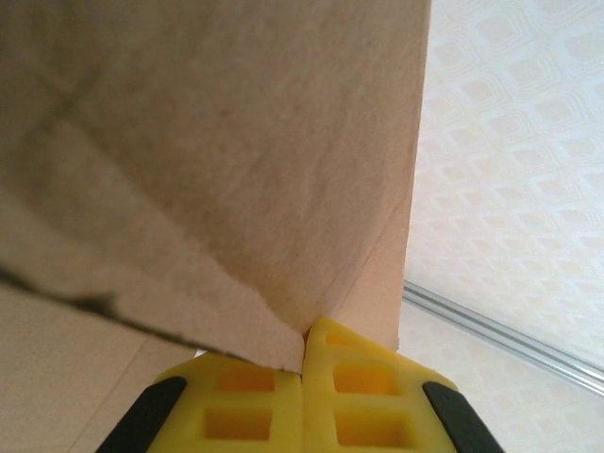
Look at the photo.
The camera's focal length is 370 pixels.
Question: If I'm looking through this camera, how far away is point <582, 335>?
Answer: 0.592m

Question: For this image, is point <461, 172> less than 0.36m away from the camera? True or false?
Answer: false

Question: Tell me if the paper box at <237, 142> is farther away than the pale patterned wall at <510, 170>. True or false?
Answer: false

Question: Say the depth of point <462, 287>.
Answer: 0.688m

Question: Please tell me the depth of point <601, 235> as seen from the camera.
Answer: 0.418m

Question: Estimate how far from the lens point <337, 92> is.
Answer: 0.076m

